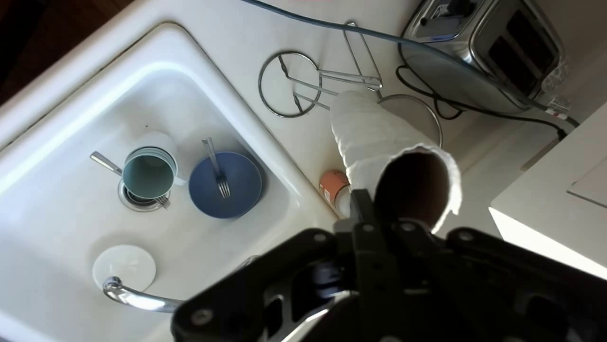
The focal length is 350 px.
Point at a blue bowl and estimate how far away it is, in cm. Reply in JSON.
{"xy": [222, 208], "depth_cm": 84.9}
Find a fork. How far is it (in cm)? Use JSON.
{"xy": [220, 177], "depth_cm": 84.4}
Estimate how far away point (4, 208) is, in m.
0.74
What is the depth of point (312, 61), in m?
0.68
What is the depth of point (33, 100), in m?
0.55
